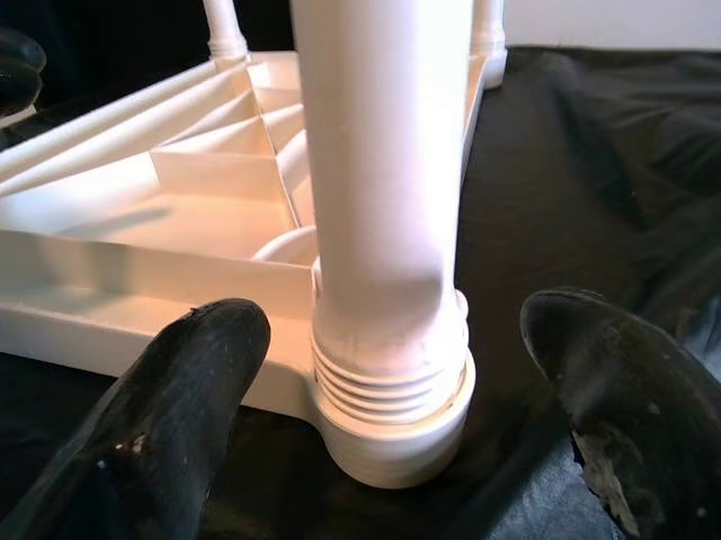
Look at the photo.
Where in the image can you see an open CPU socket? Open CPU socket not found.
Give me the depth of the spot at pixel (112, 401). In m, please. Just the number. 0.064
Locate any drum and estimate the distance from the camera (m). Not visible.
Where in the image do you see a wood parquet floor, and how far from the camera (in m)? Not visible.
How far back from the lens is the ribbed leg socket at (390, 394)? In m, please. Just the number. 0.113
